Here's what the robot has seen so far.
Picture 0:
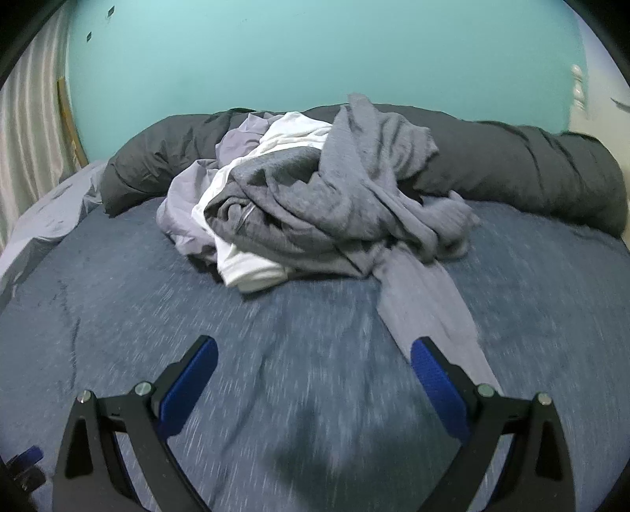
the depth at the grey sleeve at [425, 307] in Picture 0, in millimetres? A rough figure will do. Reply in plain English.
Maybe 256 millimeters.
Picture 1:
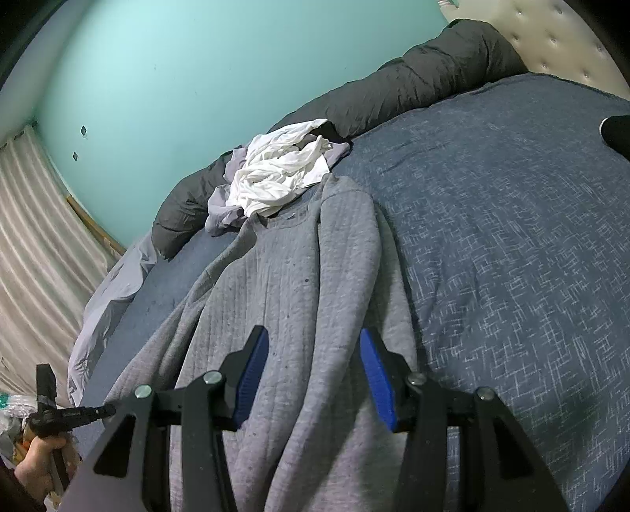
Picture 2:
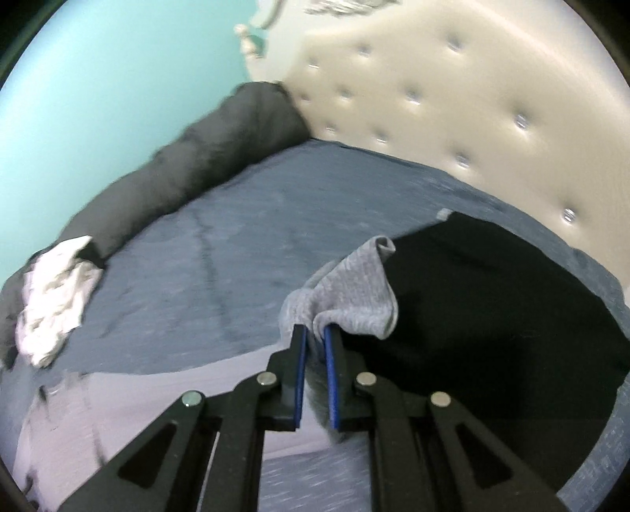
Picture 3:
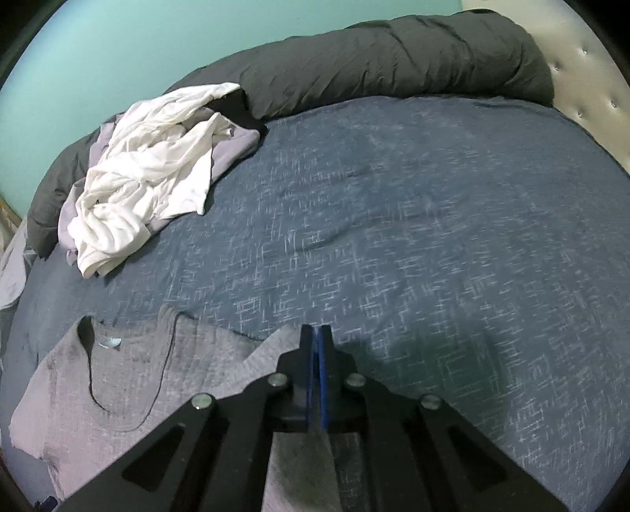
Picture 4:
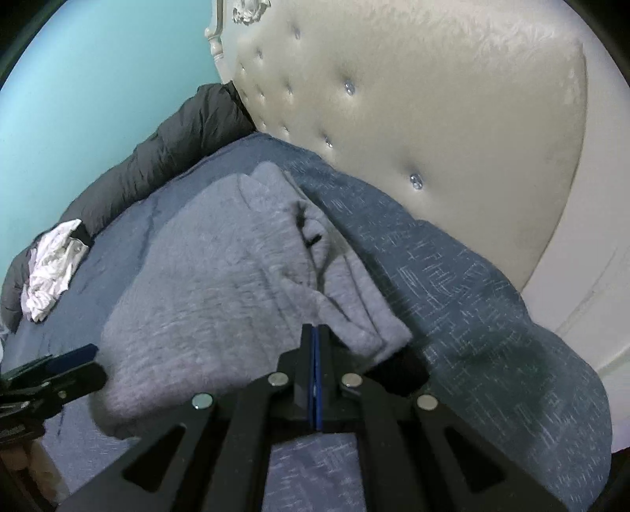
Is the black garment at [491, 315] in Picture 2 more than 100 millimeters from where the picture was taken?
yep
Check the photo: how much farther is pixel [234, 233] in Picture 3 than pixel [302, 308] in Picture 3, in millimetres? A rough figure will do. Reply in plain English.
It's 70 millimeters farther away.
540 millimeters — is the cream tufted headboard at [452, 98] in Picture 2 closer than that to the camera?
yep
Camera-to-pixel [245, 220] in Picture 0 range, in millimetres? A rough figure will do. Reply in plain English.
Depth: 264 millimeters.
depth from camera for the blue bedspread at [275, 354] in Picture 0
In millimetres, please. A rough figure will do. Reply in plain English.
Roughly 244 millimeters.
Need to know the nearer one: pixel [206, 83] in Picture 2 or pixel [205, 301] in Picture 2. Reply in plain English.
Pixel [205, 301] in Picture 2, by the look of it.
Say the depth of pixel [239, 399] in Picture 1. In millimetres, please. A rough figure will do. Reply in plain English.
Close to 73 millimeters.
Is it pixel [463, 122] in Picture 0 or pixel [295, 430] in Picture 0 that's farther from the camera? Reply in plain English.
Pixel [463, 122] in Picture 0, it's more distant.
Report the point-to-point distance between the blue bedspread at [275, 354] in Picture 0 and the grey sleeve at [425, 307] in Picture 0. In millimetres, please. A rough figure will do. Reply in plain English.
Around 176 millimeters, point to point.
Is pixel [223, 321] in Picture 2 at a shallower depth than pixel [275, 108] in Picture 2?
yep
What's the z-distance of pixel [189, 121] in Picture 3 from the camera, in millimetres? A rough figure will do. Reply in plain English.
It's about 355 millimeters away.
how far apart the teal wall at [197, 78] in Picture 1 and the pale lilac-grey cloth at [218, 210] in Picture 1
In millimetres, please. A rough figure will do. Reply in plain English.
They're about 839 millimeters apart.
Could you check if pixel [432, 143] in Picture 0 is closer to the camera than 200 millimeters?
nope
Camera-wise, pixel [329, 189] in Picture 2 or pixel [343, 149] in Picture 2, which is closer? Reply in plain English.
Pixel [329, 189] in Picture 2 is nearer the lens.
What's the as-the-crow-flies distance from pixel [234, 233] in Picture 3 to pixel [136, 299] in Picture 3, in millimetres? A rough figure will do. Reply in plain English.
roughly 147 millimeters
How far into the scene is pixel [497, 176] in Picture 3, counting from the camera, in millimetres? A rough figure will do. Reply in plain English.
Depth: 205 millimeters.
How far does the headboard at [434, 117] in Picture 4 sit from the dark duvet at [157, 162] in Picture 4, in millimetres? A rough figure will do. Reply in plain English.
803 millimeters
